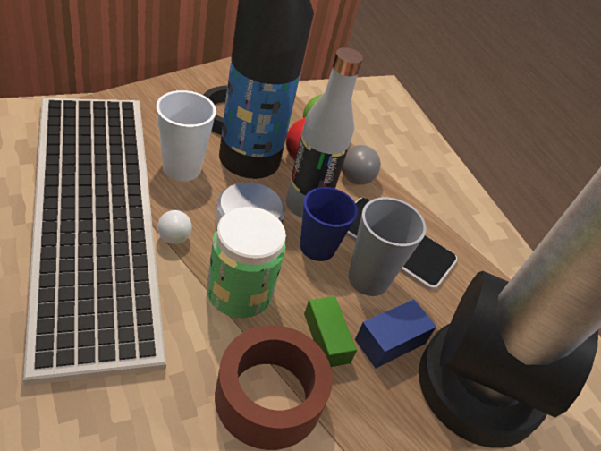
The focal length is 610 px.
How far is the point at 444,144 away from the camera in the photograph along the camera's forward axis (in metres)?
0.988

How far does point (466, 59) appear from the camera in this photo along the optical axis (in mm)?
2729

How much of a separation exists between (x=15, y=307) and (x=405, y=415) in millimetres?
422

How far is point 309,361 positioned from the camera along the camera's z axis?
60.7cm

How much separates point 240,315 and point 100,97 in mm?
426

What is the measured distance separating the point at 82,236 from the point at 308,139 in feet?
0.925

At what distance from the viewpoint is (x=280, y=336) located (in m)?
0.618

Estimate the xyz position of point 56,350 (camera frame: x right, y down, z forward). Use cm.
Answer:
(-23.7, 12.1, 59.9)

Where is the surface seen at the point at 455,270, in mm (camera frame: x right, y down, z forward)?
(204, 59, 796)

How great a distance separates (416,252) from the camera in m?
0.793

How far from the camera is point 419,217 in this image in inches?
27.36

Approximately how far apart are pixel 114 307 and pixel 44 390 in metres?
0.104

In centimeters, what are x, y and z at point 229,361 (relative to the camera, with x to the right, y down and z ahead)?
(-6.8, 13.1, 58.8)

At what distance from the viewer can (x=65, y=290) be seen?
64.4 cm

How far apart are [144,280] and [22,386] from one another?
0.515ft

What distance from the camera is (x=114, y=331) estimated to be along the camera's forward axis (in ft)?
2.051

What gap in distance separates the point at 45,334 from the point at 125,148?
0.290 metres

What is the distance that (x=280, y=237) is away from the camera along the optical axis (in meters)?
0.628
